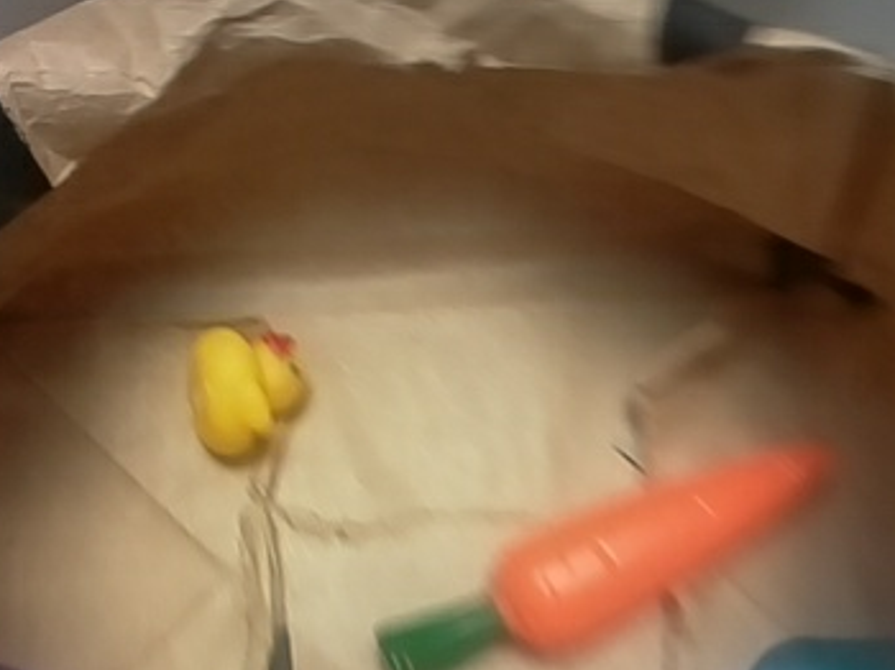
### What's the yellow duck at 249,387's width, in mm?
30

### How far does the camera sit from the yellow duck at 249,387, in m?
0.214

